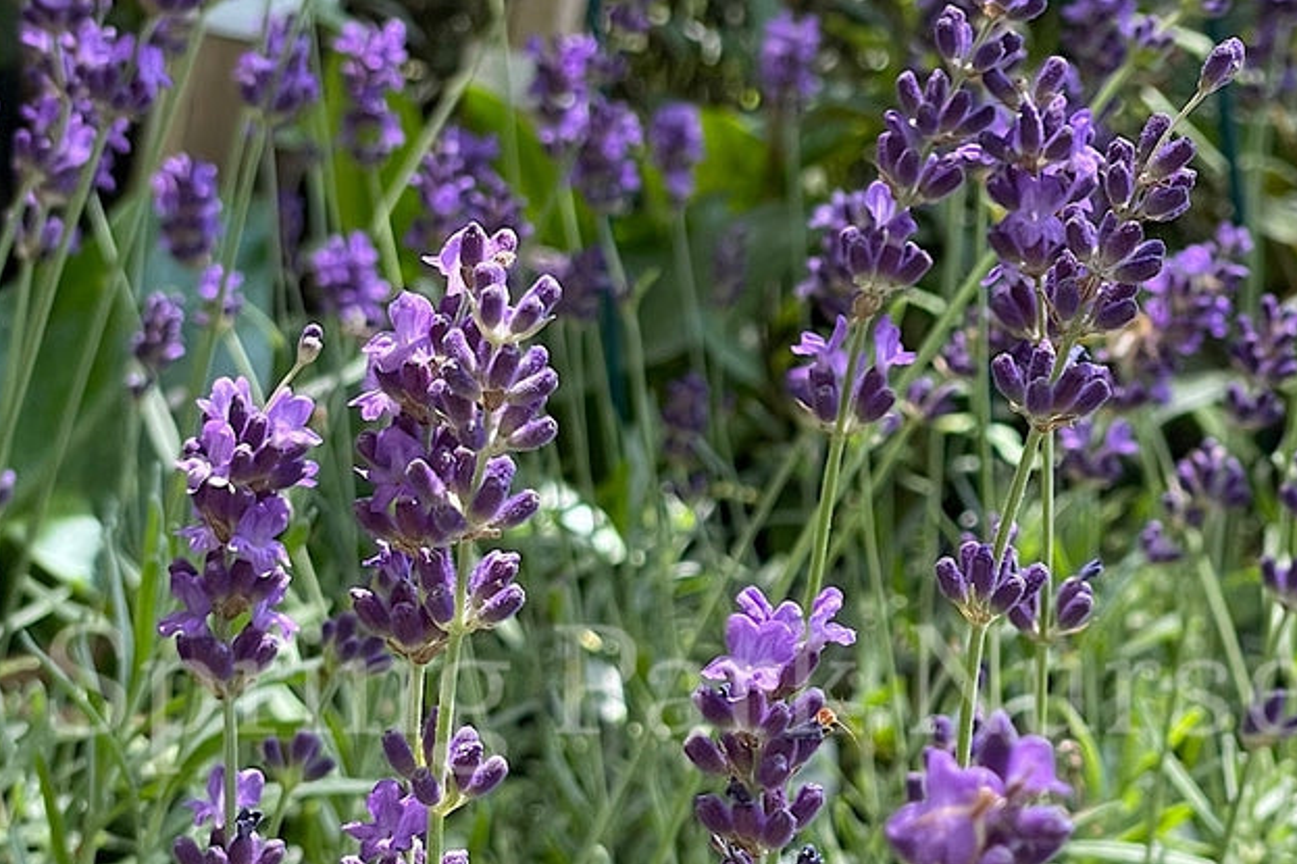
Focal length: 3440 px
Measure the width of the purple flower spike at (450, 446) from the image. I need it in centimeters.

2.0

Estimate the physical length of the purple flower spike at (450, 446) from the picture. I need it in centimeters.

4.6

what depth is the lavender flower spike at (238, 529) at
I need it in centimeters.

37.2

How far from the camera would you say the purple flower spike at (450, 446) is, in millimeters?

368

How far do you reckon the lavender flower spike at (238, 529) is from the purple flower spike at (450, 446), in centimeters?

2.5

